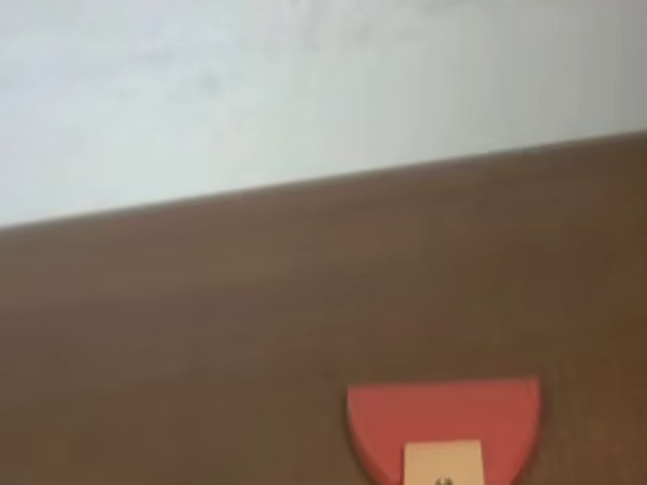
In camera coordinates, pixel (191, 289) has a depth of 50 cm.
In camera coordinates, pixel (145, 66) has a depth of 58 cm.
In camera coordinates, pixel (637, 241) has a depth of 46 cm.
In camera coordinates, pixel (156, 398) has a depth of 40 cm.
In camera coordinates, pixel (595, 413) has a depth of 33 cm.
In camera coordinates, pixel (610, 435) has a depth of 32 cm.
